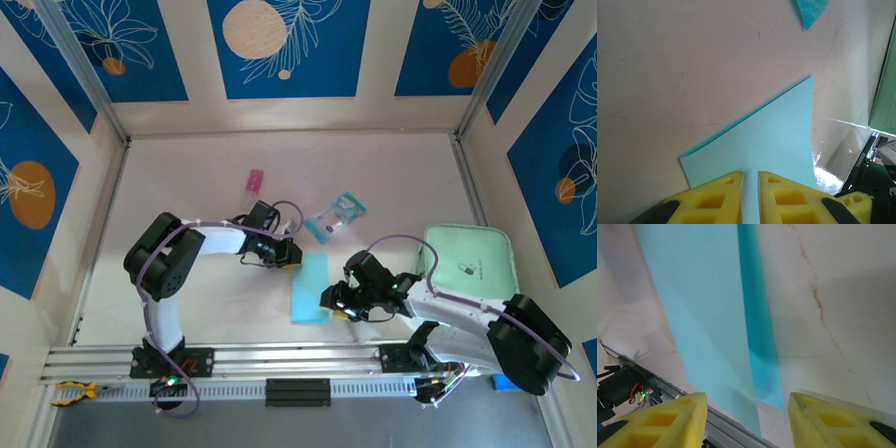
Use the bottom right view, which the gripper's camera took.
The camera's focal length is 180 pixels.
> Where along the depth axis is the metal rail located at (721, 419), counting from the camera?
Its depth is about 20.0 cm.
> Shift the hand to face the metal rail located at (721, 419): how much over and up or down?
2.9 cm left and 9.9 cm down, roughly.
